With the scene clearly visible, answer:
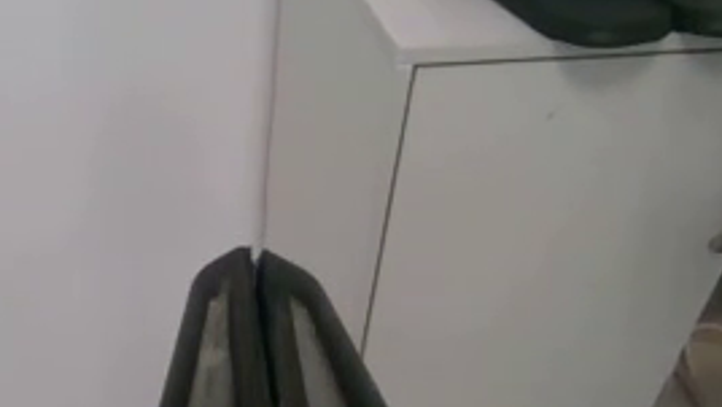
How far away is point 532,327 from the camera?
1.857 ft

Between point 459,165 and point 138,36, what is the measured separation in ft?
0.984

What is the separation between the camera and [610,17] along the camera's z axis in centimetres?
44.0

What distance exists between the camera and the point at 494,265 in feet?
1.711

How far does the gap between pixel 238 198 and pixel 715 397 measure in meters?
0.452

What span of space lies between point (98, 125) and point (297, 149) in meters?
0.168

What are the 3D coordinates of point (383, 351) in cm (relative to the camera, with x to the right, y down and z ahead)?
(1.2, 8.8, 53.3)

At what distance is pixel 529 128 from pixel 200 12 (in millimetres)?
292

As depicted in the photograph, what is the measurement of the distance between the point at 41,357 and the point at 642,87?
56.3cm

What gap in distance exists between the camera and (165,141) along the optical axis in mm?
701

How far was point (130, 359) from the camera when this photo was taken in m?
0.815

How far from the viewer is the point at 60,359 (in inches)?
31.09

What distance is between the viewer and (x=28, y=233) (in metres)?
0.706

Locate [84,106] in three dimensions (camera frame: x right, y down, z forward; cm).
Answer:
(-21.3, -7.6, 66.7)

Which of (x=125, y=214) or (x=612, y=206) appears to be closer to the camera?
(x=612, y=206)

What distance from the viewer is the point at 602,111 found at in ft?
1.576

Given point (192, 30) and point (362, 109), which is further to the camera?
point (192, 30)

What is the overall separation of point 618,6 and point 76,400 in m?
0.611

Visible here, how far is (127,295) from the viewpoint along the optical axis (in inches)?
30.34

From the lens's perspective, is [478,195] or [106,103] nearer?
[478,195]

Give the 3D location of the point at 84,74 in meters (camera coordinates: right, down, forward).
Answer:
(-0.208, -0.099, 0.652)
